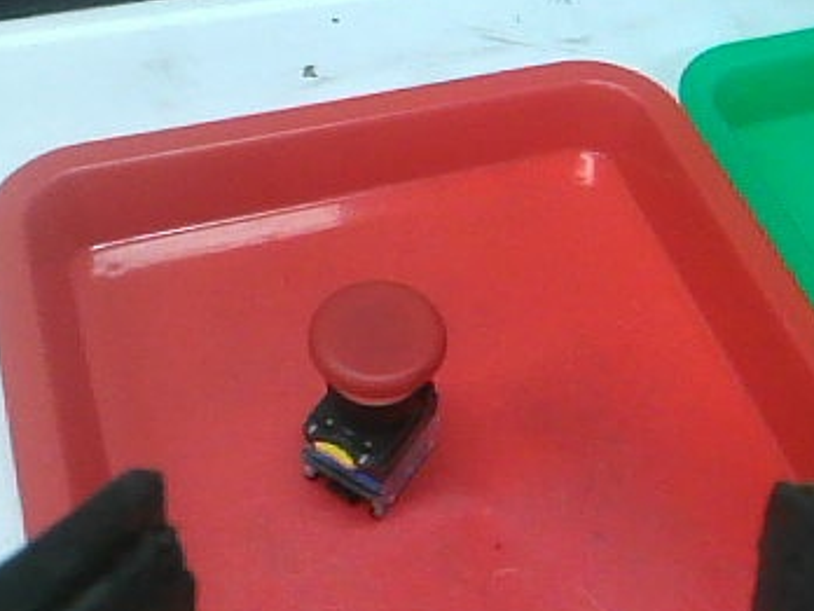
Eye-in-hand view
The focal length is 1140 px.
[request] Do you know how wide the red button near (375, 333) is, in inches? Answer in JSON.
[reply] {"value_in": 1.5}
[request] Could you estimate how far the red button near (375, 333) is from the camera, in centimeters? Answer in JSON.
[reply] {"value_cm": 31.6}
